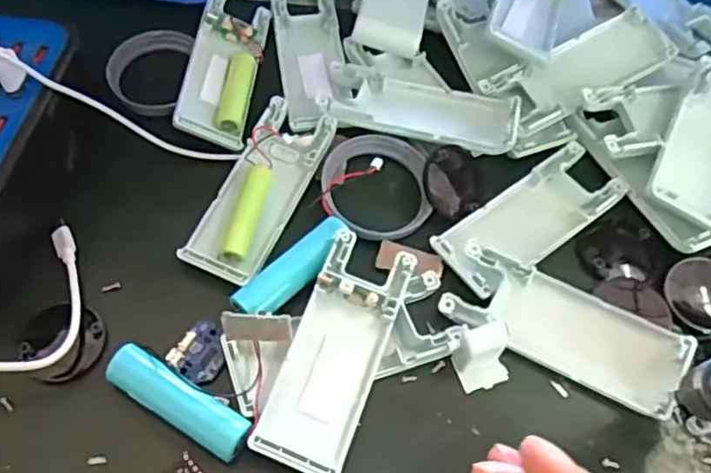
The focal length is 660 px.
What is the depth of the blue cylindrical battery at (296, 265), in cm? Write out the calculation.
Opposite edges: (242, 312), (347, 226)
Actual size ≈ 6.4 cm
Size in pixels = √((347 − 242)² + (312 − 226)²) = 136 px
Distance = focal length × actual size ÷ size in pixels = 660 × 6.4 ÷ 136 = 31.1 cm
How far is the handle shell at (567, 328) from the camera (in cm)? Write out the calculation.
Opposite edges: (443, 294), (675, 397)
Actual size ≈ 11.6 cm
Size in pixels = √((675 − 443)² + (397 − 294)²) = 254 px
Distance = focal length × actual size ÷ size in pixels = 660 × 11.6 ÷ 254 = 30.1 cm
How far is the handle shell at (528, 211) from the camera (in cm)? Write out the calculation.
Opposite edges: (468, 287), (621, 181)
Actual size ≈ 9.3 cm
Size in pixels = √((621 − 468)² + (287 − 181)²) = 186 px
Distance = focal length × actual size ÷ size in pixels = 660 × 9.3 ÷ 186 = 33.0 cm
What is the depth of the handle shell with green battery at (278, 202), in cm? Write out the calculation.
Opposite edges: (325, 117), (224, 280)
Actual size ≈ 9.8 cm
Size in pixels = √((325 − 224)² + (280 − 117)²) = 192 px
Distance = focal length × actual size ÷ size in pixels = 660 × 9.8 ÷ 192 = 33.7 cm
